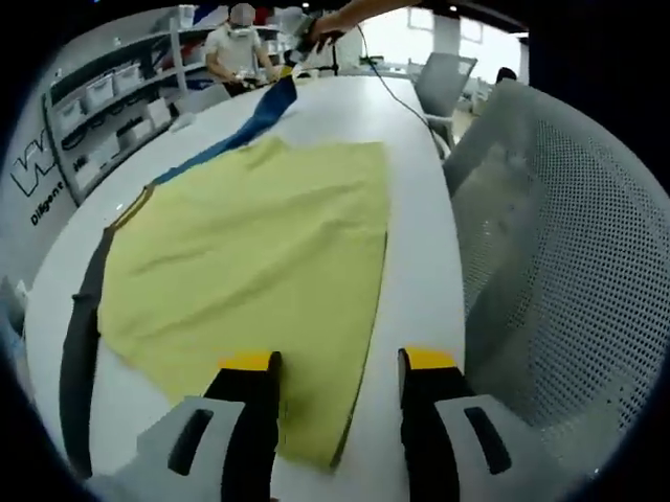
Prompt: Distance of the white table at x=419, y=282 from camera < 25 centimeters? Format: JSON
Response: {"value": true}

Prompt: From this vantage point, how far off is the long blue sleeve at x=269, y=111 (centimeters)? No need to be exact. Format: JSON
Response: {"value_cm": 43}

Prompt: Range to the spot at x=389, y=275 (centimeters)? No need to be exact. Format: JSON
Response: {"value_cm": 16}

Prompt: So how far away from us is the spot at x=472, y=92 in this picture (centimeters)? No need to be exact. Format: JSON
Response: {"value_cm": 306}

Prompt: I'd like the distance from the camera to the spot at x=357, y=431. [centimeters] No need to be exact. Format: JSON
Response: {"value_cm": 9}

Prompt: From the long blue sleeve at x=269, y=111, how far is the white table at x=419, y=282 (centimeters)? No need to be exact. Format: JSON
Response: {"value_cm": 49}

